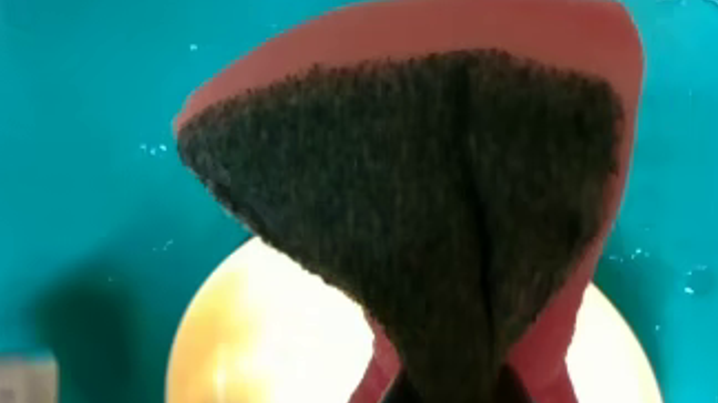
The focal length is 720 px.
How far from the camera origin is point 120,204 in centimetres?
29.6

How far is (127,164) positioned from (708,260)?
0.716ft

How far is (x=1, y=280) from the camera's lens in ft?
1.055

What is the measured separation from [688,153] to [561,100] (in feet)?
0.591

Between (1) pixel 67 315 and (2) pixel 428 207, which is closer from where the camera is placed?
(2) pixel 428 207

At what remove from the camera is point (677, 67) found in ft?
0.735

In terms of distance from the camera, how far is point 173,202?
0.949 ft

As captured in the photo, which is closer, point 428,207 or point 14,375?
point 428,207

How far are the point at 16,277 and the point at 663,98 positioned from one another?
265 millimetres

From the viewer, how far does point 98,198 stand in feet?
0.975

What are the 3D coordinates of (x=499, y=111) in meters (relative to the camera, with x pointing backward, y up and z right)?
(-0.076, 0.010, 0.015)

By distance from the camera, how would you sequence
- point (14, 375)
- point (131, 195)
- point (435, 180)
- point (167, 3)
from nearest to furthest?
point (435, 180) → point (14, 375) → point (167, 3) → point (131, 195)

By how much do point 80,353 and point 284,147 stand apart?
10.74 inches

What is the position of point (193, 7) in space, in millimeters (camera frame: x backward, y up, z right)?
(-262, 70, -58)

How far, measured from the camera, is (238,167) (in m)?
0.083

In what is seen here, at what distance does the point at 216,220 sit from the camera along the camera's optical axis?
0.940 ft

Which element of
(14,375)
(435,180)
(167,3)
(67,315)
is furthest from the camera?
(67,315)

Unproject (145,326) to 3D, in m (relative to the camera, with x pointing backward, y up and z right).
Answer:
(-0.311, -0.050, -0.085)

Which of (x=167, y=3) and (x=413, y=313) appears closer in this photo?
(x=413, y=313)

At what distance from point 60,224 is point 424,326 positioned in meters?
0.256

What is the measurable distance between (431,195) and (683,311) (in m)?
0.207

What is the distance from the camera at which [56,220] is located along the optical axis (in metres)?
0.305

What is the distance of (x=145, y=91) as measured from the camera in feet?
0.910
